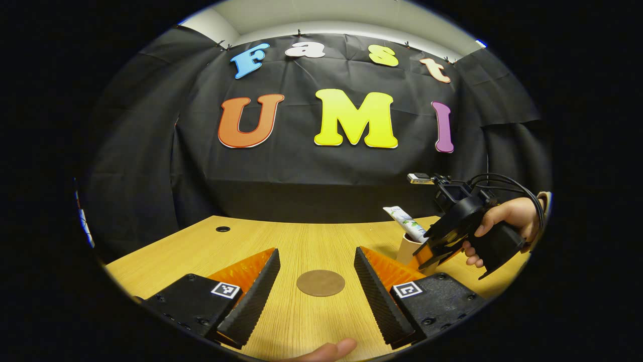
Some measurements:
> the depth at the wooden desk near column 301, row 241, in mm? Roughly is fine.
432
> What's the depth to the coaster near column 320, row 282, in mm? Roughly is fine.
240
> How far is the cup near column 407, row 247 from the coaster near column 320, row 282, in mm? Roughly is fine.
178
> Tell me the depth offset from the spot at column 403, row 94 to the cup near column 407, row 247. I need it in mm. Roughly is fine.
-324
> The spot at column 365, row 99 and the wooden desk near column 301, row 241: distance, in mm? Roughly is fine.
665
